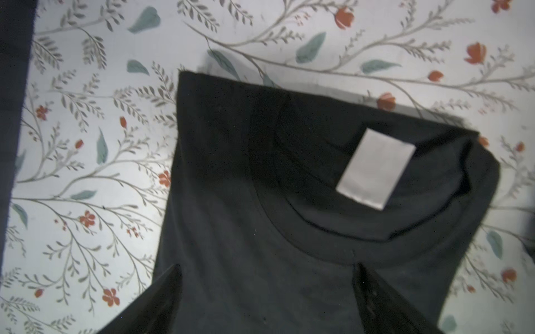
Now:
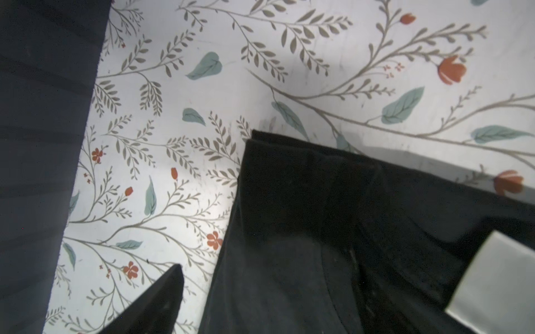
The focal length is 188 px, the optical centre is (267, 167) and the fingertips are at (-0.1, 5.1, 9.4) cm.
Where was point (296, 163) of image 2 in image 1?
[222, 90]
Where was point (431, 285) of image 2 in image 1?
[328, 175]
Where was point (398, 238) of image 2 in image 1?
[305, 146]
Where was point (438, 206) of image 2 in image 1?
[334, 119]
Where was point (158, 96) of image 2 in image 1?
[102, 50]
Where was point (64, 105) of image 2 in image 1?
out of view
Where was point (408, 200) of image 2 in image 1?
[313, 117]
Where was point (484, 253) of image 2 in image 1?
[362, 145]
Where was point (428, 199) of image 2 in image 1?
[327, 115]
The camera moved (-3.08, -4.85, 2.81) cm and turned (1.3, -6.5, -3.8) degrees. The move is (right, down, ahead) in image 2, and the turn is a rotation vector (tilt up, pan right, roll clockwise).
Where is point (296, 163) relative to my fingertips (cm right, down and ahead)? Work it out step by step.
In image 1: (222, 90)
Lens distortion: small, but non-square pixels can throw off triangulation
Estimated depth ≈ 11.6 cm
Right of the camera = (x − centre x) × depth / focal length = (296 − 267) × 11.6 / 188 = 1.8 cm
Down from the camera = (y − centre y) × depth / focal length = (163 − 167) × 11.6 / 188 = -0.2 cm
Offset = (right, down, depth) − fingertips = (1.8, -0.2, 11.6) − (-0.1, 5.1, 9.4) = (1.9, -5.3, 2.2) cm
If I closed now, would that point be between the fingertips? no
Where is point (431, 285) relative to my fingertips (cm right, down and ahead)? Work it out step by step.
In image 1: (328, 175)
Lens distortion: small
With the camera's turn undone = (328, 175) rotated by (-1.3, 6.5, 3.8) degrees = (352, 185)
Shift in y = 185 − 285 = -100 px
Pixels from centre = 185 − 167 = 18 px
Depth = (focal length × move down − pixels from centre × move ahead) / shift = (188 × (-4.85) − 18 × 2.81) / (-100) = (-911.8 − 50.58) / (-100) = -962.38 / (-100) = 9.6 cm
Right of the camera ≈ 8.4 cm
Down from the camera ≈ 5.7 cm
Offset = (right, down, depth) − fingertips = (8.4, 5.7, 9.6) − (-0.1, 5.1, 9.4) = (8.5, 0.6, 0.2) cm
If I closed now, would that point be between the fingertips? no
